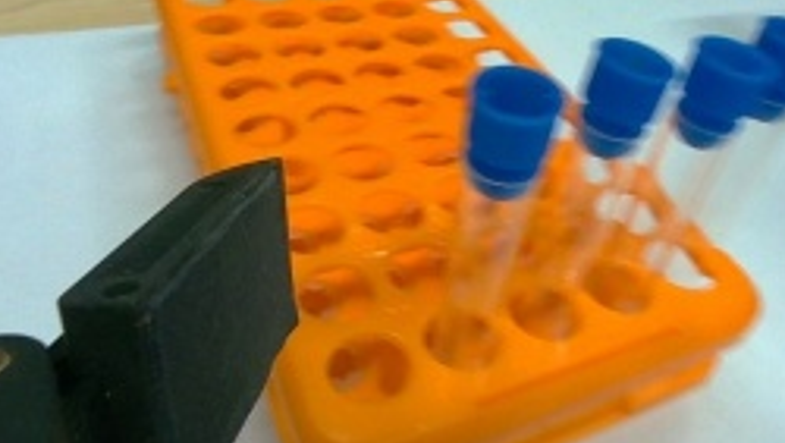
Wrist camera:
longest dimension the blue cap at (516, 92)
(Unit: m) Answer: 0.022
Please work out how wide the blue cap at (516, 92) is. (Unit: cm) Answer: 1.3
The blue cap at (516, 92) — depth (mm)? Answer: 115
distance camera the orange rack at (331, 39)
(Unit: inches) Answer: 9.9
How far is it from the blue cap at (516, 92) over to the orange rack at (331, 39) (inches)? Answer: 6.1
